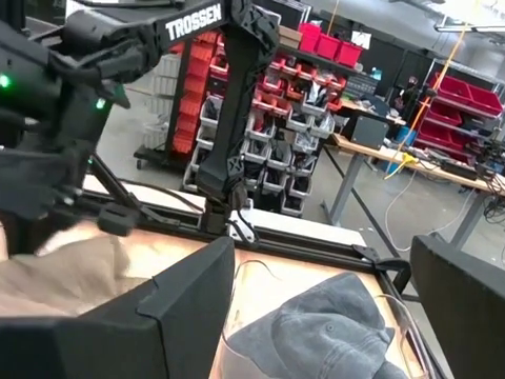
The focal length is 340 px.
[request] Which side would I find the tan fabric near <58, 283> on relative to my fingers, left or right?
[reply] Going by the photo, left.
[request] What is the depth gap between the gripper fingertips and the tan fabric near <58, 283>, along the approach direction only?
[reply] 10.0 inches along the approach axis.
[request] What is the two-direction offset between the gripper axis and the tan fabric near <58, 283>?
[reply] Shift 11.7 inches to the left and 7.9 inches down.
